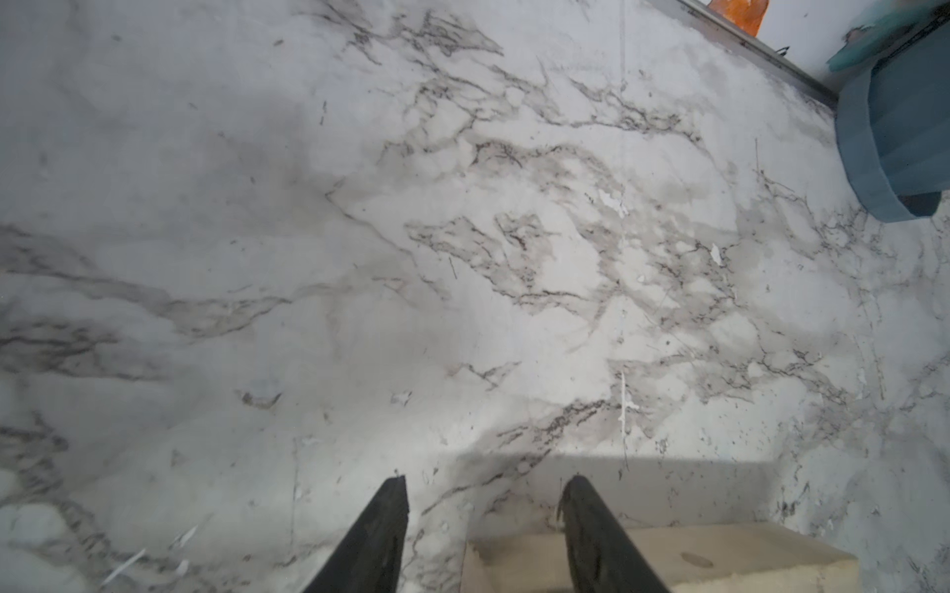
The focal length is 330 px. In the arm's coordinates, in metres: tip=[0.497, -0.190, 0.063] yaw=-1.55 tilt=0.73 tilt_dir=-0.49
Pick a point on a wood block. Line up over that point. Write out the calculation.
Wood block: pixel (753, 557)
Where the gripper would land: (436, 450)
Offset right in the image ≈ 0.145 m
Offset up in the image ≈ -0.053 m
Image right, in the arm's axes = (cos(yaw), sin(yaw)) = (cos(-1.55), sin(-1.55)) = (0.021, -1.000)
Image up, in the arm's axes = (-sin(yaw), cos(yaw)) = (1.000, 0.021)
Move = offset right × image right + offset up × image up = 0.145 × (0.021, -1.000) + (-0.053) × (1.000, 0.021) = (-0.050, -0.146) m
Target = tip + move = (0.497, -0.190) + (-0.050, -0.146) = (0.447, -0.336) m
Length of the move = √((-0.050)² + (-0.146)²) = 0.154 m
Lined up before moving (within 0.02 m)? 0.154 ≥ 0.02, so no
